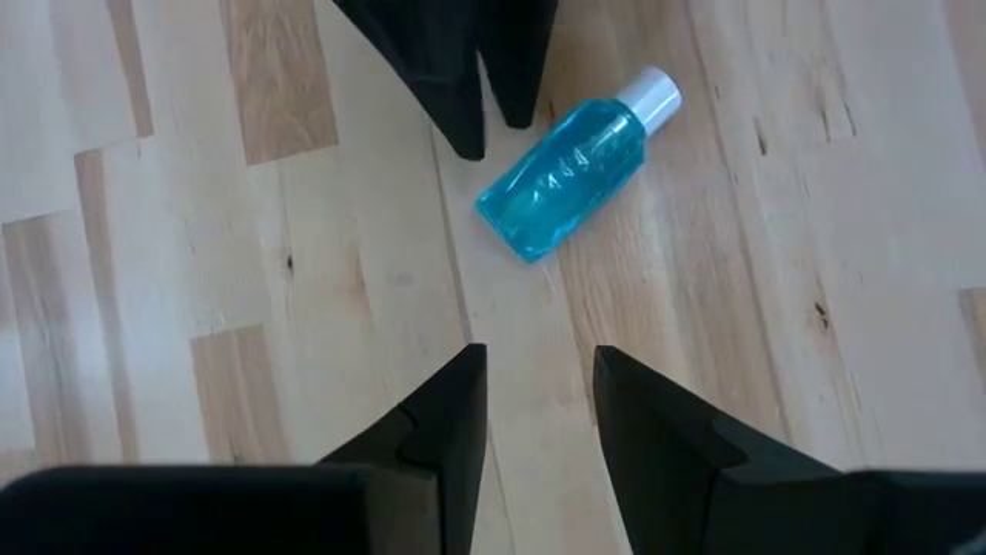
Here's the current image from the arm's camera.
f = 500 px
**Question:** Fingertips to the white cap at column 652, row 94, what's the distance?
A) 26 cm
B) 13 cm
C) 7 cm
D) 4 cm
**Answer:** B)

**Question:** how much do we translate the arm in the plane normal to the approach direction to target the bottle at column 583, row 161
A) left 2 cm; down 3 cm
B) left 2 cm; up 3 cm
C) right 2 cm; down 3 cm
D) right 2 cm; up 3 cm
**Answer:** D)

**Question:** Guess how far the bottle at column 583, row 161 is from the lens.
A) 20 cm
B) 10 cm
**Answer:** A)

